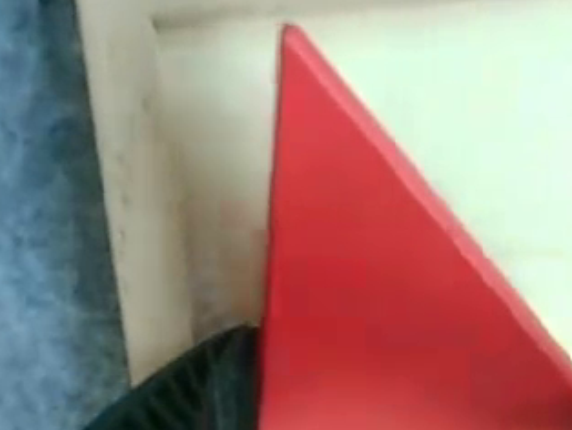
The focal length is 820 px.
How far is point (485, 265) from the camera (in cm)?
10.3
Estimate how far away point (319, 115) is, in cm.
9.4
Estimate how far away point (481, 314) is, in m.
0.104
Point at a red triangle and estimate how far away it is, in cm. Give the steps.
Location: (381, 347)
Edge pixels: (261, 331), (564, 351)
Size in pixels = √((564 − 261)² + (351 − 331)²) = 304 px
Real size ≈ 4.0 cm
Distance = focal length × real size ÷ size in pixels = 820 × 4.0 ÷ 304 = 10.8 cm
